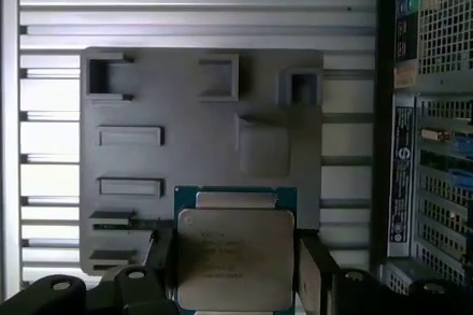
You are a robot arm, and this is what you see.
[request] the square silver-faced cpu at <235, 260> how wide
Answer in centimetres. Answer in a sentence.
[reply] The true width of the square silver-faced cpu at <235, 260> is 4.2 centimetres.
[request] Tell me the distance from the camera to the square silver-faced cpu at <235, 260>. Answer in centimetres. Answer in a sentence.
[reply] In this image, the depth of the square silver-faced cpu at <235, 260> is roughly 15.6 centimetres.
